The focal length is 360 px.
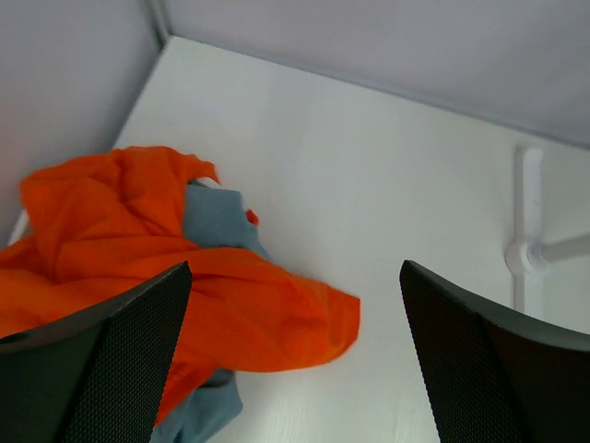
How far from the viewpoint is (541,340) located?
0.066m

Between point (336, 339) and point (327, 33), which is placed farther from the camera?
point (327, 33)

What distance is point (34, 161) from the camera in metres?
0.428

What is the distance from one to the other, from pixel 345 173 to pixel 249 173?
5.79 inches

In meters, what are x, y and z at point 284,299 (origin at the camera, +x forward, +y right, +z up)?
(0.393, -0.011, -0.085)

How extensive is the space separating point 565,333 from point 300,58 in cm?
61.0

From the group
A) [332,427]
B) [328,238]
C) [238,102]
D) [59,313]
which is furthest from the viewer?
[238,102]

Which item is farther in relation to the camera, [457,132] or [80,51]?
[457,132]

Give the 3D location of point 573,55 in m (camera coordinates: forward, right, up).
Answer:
(0.475, 0.377, 0.223)

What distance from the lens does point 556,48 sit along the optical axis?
472mm

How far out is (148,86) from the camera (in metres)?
0.582

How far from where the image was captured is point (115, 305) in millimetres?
97

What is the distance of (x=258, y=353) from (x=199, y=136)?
0.348 meters

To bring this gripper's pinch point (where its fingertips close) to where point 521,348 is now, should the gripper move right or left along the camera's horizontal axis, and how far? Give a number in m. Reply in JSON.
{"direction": "right", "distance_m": 0.046}

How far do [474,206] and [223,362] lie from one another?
1.426ft

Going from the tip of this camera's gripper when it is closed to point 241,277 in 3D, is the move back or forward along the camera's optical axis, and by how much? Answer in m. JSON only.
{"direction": "forward", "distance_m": 0.214}

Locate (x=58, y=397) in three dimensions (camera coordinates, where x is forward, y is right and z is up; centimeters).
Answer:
(6.7, -4.5, -3.3)

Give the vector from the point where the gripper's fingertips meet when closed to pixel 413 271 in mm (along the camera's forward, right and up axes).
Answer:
(-19, 46, 0)

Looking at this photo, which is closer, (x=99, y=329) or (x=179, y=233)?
(x=99, y=329)

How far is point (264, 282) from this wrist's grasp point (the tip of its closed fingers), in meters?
0.237

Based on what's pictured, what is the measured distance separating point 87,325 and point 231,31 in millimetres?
609

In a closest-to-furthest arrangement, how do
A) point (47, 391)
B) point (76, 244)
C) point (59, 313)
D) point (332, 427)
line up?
point (47, 391)
point (59, 313)
point (76, 244)
point (332, 427)

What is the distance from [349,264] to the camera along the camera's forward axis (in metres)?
0.504

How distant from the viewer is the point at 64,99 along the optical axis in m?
0.451

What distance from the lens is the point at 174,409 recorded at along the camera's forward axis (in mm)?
315

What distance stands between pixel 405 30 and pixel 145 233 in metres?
0.443

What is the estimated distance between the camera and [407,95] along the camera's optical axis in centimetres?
61.3
